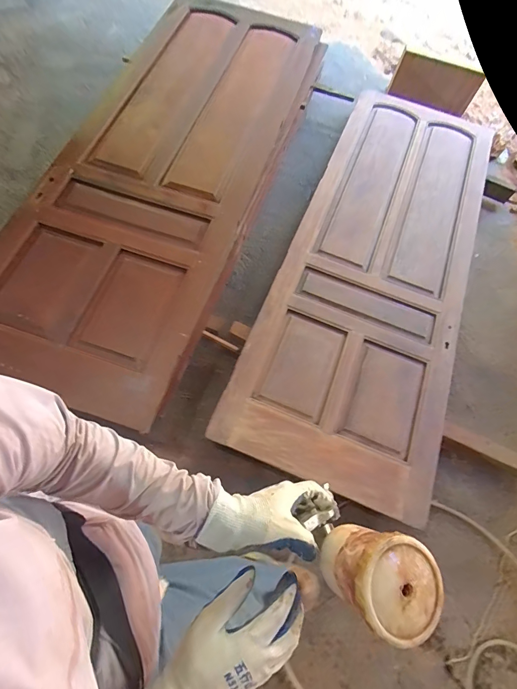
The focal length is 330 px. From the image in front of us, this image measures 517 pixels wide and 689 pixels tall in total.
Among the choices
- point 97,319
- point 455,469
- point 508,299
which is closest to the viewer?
point 97,319

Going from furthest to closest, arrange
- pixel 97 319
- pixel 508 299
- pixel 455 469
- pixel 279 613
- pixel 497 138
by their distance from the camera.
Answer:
pixel 497 138
pixel 508 299
pixel 455 469
pixel 97 319
pixel 279 613

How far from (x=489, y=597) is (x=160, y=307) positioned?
1.591 meters

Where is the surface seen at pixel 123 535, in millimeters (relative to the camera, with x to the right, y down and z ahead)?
(-169, 240, 419)

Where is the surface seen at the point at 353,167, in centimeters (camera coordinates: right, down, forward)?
(51.2, -95.4, 180.1)

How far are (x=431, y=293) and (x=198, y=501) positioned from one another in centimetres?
153.0

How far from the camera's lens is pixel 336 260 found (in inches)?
61.68

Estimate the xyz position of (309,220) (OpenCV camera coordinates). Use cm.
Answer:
(24.9, -60.6, 162.5)

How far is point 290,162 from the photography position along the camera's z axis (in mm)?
1975

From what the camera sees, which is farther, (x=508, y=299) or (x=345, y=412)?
(x=508, y=299)

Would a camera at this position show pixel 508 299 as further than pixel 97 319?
Yes

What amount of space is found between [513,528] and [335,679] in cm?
85.1

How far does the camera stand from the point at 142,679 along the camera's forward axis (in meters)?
0.350

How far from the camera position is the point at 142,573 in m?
0.423

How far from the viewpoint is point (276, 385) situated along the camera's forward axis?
131.8 cm

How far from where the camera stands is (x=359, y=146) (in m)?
1.847

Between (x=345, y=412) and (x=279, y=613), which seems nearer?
(x=279, y=613)

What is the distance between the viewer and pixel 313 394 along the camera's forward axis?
1.314 m

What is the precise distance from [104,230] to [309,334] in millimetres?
938

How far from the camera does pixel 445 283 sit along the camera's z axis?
1.555 m

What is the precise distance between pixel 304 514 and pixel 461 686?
1317 mm

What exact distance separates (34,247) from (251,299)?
90.8 centimetres

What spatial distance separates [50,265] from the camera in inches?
49.65
